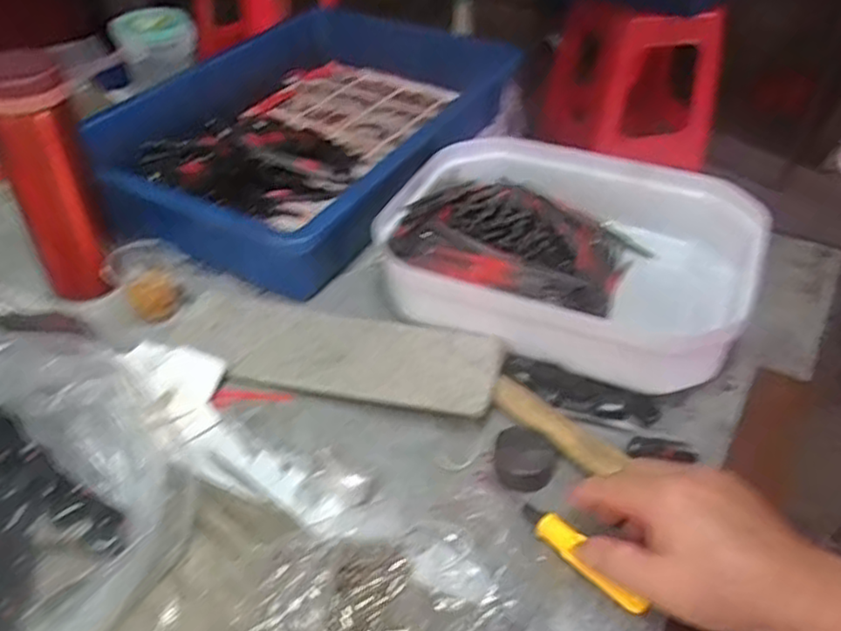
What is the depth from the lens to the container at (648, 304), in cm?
56.4
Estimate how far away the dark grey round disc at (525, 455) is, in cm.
43.8
